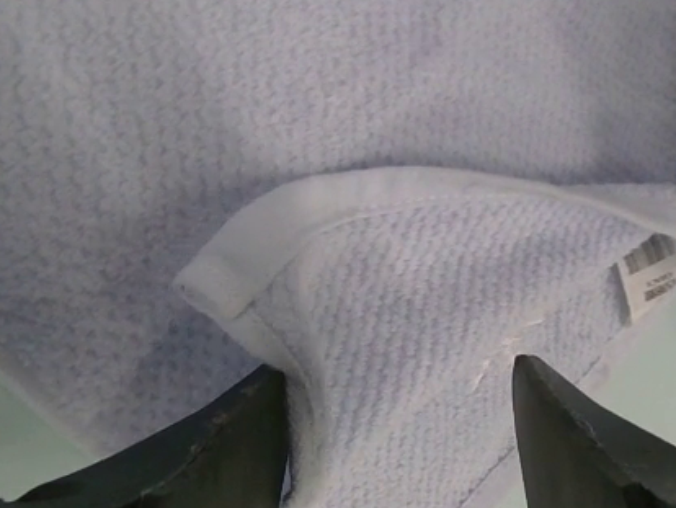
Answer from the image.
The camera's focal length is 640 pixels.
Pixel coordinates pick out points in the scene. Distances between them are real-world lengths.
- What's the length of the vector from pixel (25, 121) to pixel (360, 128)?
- 0.076 meters
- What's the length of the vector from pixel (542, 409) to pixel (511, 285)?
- 0.081 meters
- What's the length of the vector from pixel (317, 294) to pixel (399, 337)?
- 0.028 meters
